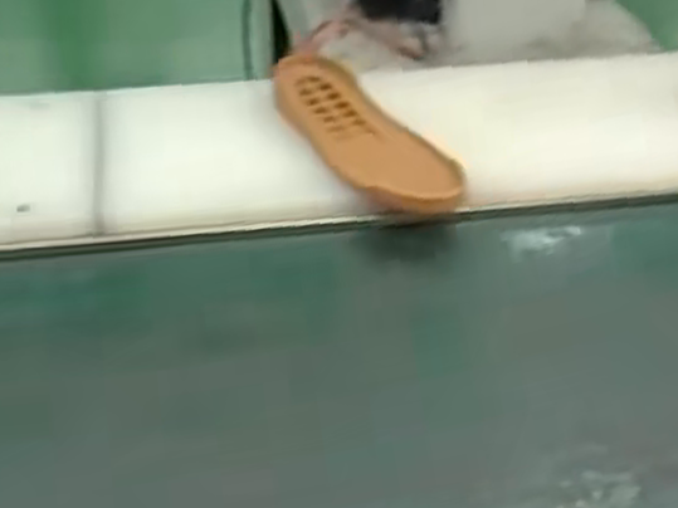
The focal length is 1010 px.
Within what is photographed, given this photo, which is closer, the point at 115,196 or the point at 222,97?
the point at 115,196

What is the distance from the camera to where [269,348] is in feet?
3.061

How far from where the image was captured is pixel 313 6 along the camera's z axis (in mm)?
1443

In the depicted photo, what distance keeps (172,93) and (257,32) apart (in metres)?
0.973

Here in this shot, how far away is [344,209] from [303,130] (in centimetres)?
10.6

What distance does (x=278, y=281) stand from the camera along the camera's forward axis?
3.126ft

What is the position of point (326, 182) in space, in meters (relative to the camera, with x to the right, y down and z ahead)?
(-0.012, -0.068, 0.966)

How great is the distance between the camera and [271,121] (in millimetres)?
1030

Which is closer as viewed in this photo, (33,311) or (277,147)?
(33,311)

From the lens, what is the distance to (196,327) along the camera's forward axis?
921mm

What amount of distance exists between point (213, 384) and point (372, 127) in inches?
11.95

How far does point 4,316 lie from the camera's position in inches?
34.78

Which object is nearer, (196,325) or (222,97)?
(196,325)

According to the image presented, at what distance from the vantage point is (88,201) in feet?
3.099

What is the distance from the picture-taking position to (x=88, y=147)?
98.1 centimetres

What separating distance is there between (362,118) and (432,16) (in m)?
0.275

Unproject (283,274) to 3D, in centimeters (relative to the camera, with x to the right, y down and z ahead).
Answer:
(-5.3, 2.0, 95.6)

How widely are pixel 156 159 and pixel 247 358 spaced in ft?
0.722

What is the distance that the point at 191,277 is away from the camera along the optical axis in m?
0.939

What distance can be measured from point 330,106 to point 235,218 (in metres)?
0.168

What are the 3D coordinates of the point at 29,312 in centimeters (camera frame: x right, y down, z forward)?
(-27.4, 5.2, 89.1)
